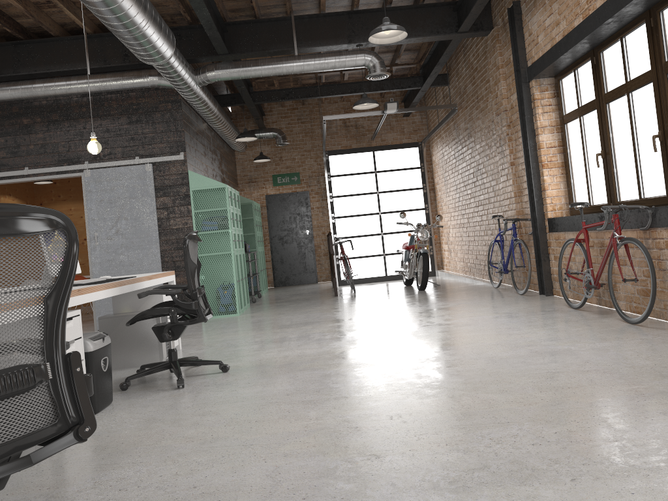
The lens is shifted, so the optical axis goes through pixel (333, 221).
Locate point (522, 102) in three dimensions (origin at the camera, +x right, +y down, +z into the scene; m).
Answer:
(2.30, -1.45, 7.04)

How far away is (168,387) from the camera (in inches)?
159

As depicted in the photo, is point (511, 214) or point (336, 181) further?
point (336, 181)

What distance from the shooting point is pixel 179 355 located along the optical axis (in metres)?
5.29

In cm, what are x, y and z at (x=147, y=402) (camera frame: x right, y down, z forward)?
(-119, 115, 366)

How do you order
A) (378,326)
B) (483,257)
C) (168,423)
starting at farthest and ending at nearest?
(483,257)
(378,326)
(168,423)

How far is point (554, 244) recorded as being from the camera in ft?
21.9

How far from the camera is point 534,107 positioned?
6.85m

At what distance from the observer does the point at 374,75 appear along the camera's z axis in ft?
25.6

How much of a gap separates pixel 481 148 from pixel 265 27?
3.81 metres

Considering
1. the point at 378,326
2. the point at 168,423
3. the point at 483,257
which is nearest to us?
the point at 168,423

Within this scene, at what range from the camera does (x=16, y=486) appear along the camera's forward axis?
245cm

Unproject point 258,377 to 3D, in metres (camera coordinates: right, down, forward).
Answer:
(-0.53, 1.10, 4.07)

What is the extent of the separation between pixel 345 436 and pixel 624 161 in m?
4.20

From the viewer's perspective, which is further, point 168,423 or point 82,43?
point 82,43

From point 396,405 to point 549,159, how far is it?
183 inches

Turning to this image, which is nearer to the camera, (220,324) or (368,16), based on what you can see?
(220,324)

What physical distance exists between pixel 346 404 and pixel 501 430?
3.08 ft

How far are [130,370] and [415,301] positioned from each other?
3.95 meters

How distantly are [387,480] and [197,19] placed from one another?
24.6 ft

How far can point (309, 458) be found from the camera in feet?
8.00

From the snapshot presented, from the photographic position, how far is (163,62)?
6413mm

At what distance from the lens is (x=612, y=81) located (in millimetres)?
5560
